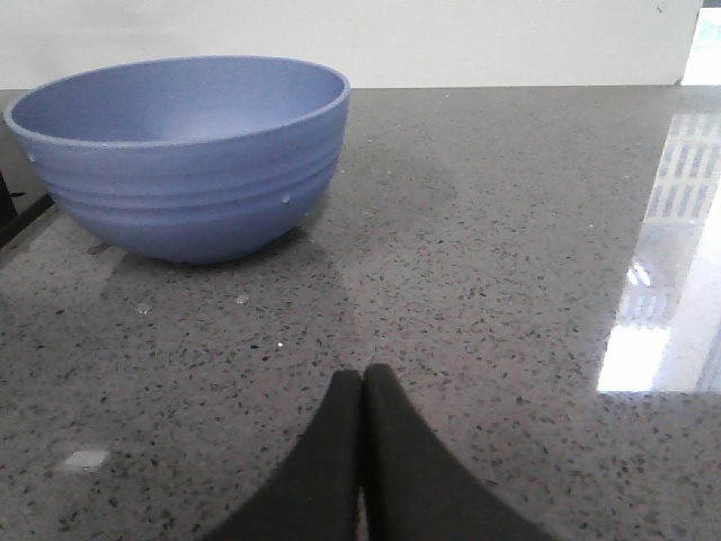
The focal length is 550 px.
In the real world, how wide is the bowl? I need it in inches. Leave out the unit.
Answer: 4.7
